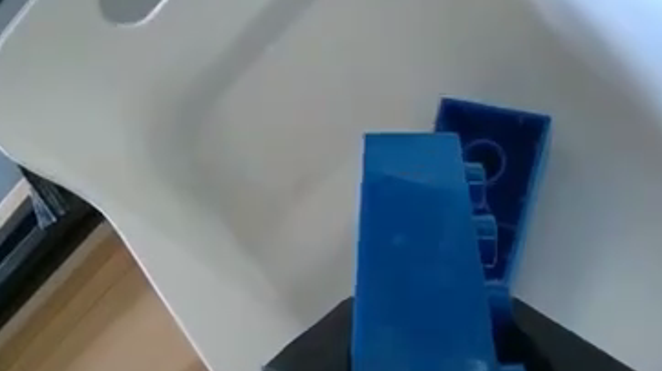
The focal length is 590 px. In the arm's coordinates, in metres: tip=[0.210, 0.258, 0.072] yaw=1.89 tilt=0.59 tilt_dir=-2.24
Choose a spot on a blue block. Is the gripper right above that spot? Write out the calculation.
Blue block: pixel (416, 295)
Spot straight below the gripper: (439, 328)
Offset right in the image ~ 0.003 m
Offset up in the image ~ 0.005 m
Image right, in the arm's axes = (cos(yaw), sin(yaw)) = (cos(1.89), sin(1.89)) = (-0.314, 0.949)
Image up, in the arm's axes = (-sin(yaw), cos(yaw)) = (-0.949, -0.314)
Move = offset right * image right + offset up * image up = 0.003 * (-0.314, 0.949) + 0.005 * (-0.949, -0.314) = (-0.006, 0.001) m
New position = tip + move = (0.210, 0.258) + (-0.006, 0.001) = (0.204, 0.259) m
Length of the move = sqrt((-0.006)**2 + 0.001**2) = 0.006 m
Lined up (within 0.02 m)? 0.006 < 0.02, so yes
